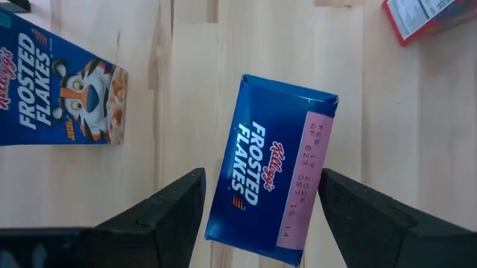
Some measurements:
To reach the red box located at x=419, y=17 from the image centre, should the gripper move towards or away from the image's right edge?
towards
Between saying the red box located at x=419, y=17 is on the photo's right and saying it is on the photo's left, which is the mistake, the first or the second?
the second
